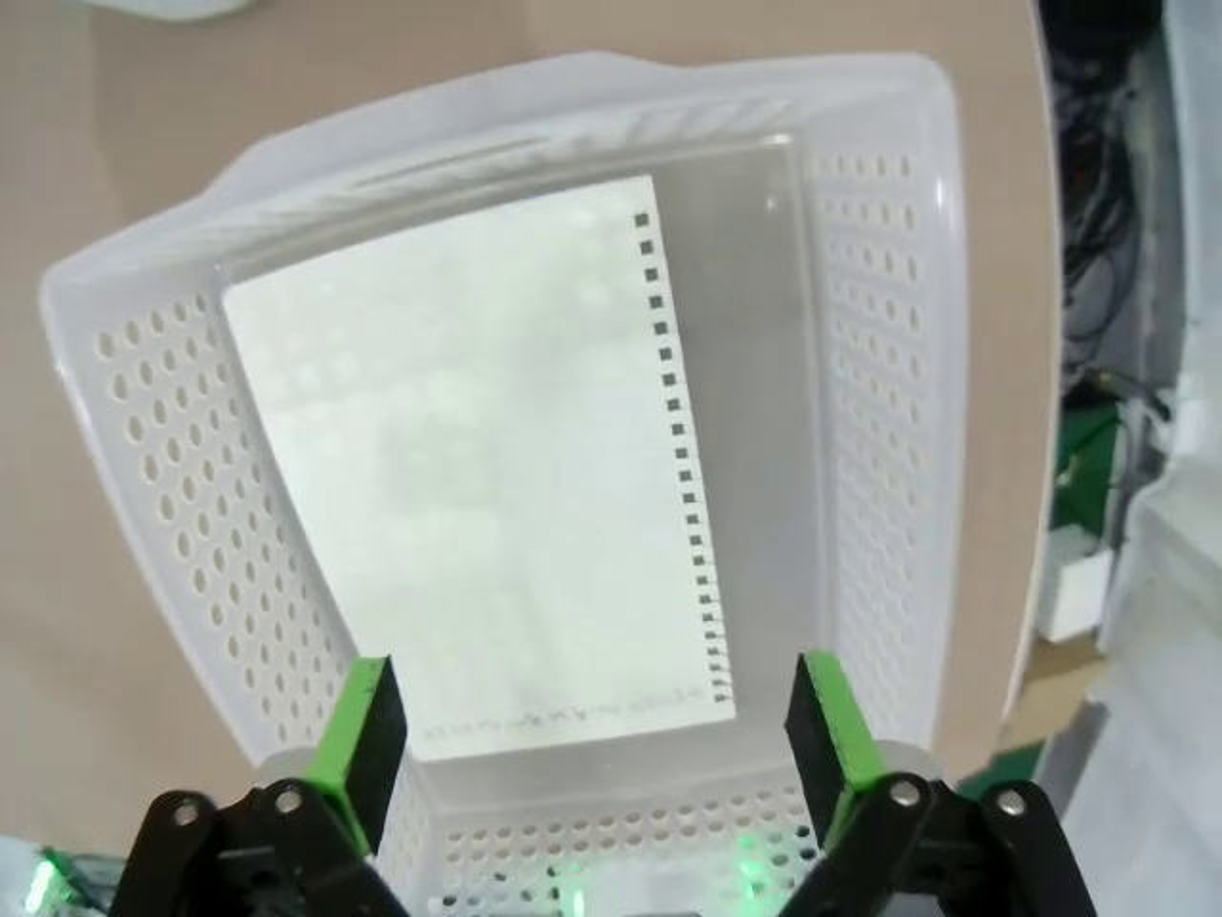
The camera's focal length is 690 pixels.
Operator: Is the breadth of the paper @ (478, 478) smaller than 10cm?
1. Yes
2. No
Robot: 2
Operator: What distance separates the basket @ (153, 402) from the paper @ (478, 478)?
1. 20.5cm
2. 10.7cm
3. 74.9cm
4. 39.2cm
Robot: 2
